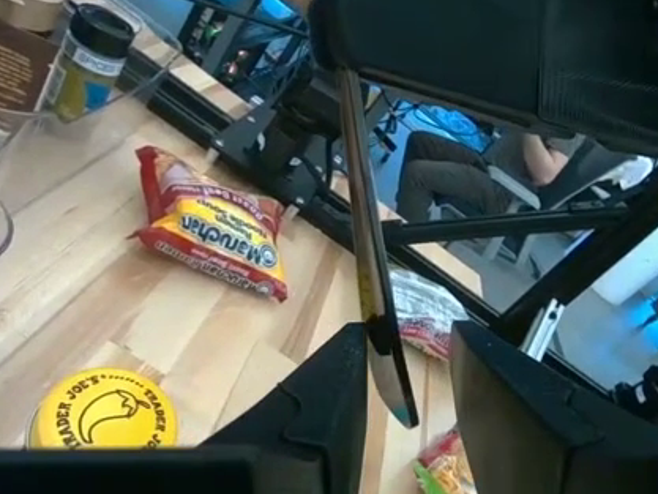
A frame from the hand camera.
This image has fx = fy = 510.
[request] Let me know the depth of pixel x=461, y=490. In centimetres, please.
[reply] 37.0
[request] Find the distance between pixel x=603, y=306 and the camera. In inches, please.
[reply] 153.9
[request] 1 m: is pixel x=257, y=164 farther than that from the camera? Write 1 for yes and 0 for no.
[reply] 0
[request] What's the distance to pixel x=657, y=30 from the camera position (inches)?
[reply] 3.6
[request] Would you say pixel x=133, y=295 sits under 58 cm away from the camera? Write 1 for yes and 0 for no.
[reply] 1
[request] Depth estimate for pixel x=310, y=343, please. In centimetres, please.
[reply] 45.6
